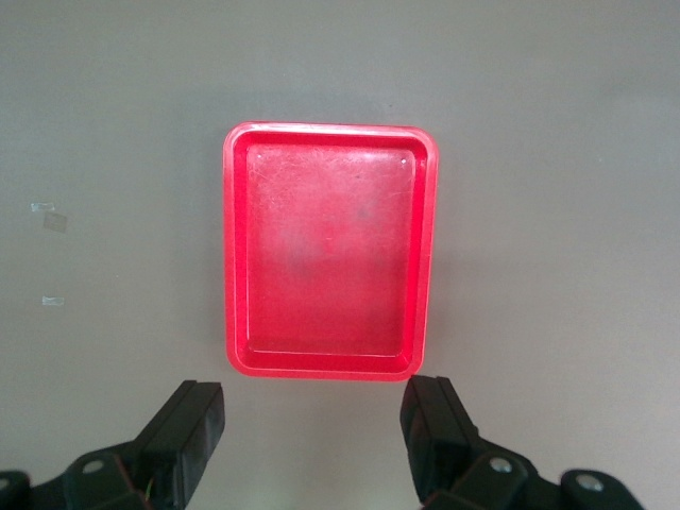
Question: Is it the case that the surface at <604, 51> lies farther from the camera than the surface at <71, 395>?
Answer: no

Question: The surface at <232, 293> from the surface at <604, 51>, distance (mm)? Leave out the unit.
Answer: 561

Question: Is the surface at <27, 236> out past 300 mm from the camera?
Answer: yes

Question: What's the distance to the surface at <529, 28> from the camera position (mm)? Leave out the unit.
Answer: 503

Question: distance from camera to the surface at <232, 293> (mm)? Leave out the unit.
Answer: 539

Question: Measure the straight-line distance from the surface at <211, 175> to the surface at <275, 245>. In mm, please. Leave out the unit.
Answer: 124

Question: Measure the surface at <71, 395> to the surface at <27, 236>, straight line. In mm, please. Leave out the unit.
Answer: 239

